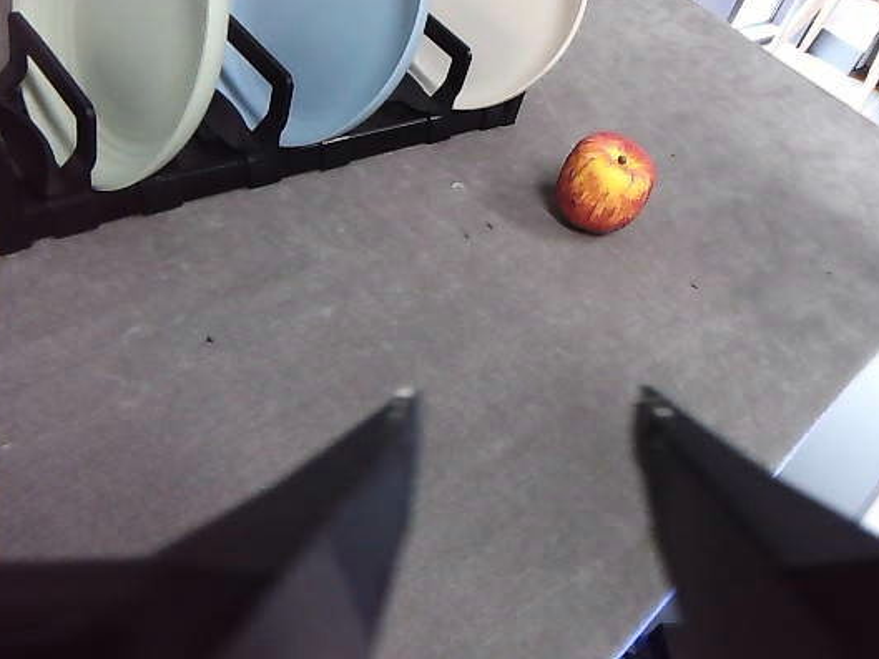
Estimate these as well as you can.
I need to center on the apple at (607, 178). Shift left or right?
Right.
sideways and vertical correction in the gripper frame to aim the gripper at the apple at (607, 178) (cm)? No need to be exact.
Right 6 cm; down 6 cm.
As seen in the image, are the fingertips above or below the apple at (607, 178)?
Below.
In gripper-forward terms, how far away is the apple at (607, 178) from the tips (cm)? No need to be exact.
43 cm.
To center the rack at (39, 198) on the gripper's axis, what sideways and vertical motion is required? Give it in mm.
Left 273 mm; down 43 mm.
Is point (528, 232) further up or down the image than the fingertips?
Up.
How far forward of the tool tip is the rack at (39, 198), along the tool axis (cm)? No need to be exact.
29 cm.
